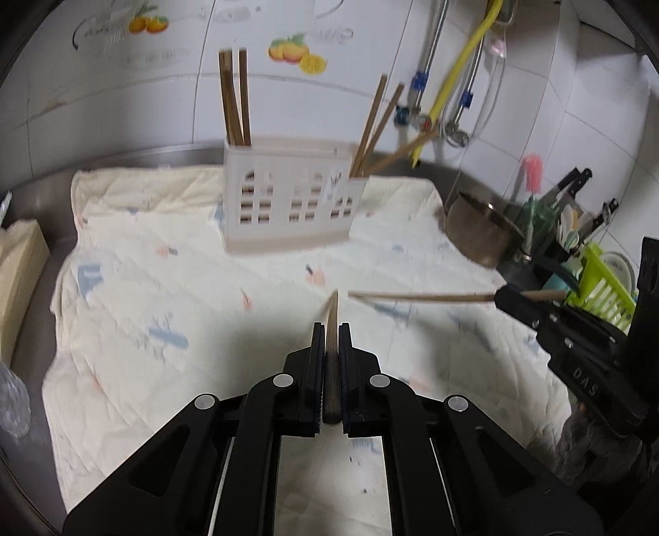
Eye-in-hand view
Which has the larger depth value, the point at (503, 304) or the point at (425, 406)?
the point at (503, 304)

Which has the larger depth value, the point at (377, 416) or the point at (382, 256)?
the point at (382, 256)

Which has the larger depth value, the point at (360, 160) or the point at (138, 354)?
the point at (360, 160)

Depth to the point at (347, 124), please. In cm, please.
~41.7 centimetres

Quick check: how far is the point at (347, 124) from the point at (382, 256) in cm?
~25.3 centimetres

